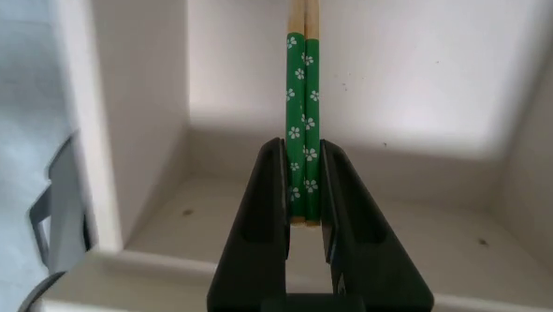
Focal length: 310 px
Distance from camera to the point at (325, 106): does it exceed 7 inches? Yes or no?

yes

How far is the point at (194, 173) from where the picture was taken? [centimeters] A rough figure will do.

34 centimeters

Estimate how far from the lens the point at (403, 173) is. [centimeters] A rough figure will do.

32 centimeters

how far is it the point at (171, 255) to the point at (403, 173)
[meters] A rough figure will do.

0.24 meters

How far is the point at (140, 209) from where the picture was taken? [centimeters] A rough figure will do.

25 centimeters

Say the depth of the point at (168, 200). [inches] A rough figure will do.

11 inches

